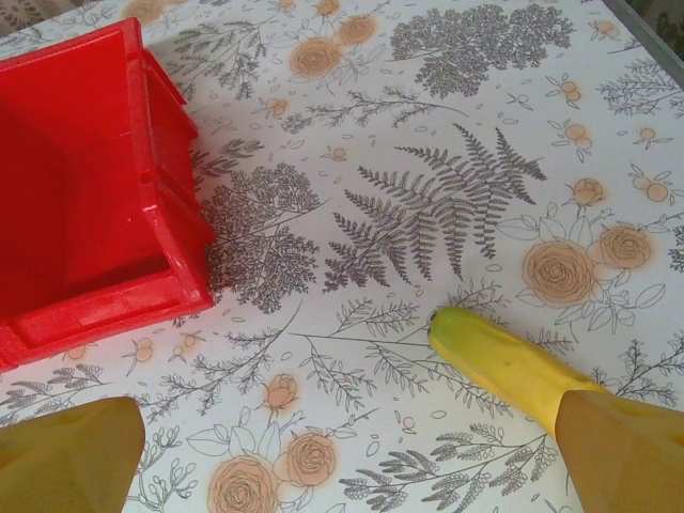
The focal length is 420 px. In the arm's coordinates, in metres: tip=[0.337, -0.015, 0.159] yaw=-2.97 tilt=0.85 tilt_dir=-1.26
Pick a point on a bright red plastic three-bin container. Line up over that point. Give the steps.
Bright red plastic three-bin container: pixel (95, 192)
Going straight down, the gripper lands at: (390, 426)
Offset right in the image ≈ -0.208 m
Offset up in the image ≈ 0.165 m
Image right, in the arm's axes = (cos(yaw), sin(yaw)) = (cos(-2.97), sin(-2.97)) = (-0.985, -0.171)
Image up, in the arm's axes = (-sin(yaw), cos(yaw)) = (0.171, -0.985)
Move = offset right × image right + offset up × image up = -0.208 × (-0.985, -0.171) + 0.165 × (0.171, -0.985) = (0.233, -0.127) m
Goal = tip + move = (0.337, -0.015) + (0.233, -0.127) = (0.570, -0.142) m
Length of the move = √(0.233² + (-0.127)²) = 0.265 m
Lined up before moving (within 0.02 m)? 0.265 ≥ 0.02, so no
